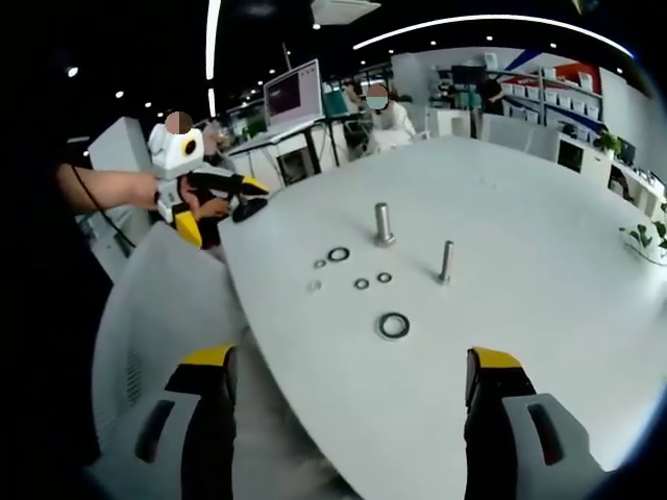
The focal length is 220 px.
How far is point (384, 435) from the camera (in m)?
0.138
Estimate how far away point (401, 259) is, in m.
0.302
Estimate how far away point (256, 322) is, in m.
0.267
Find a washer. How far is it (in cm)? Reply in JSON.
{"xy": [388, 317], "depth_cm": 23.6}
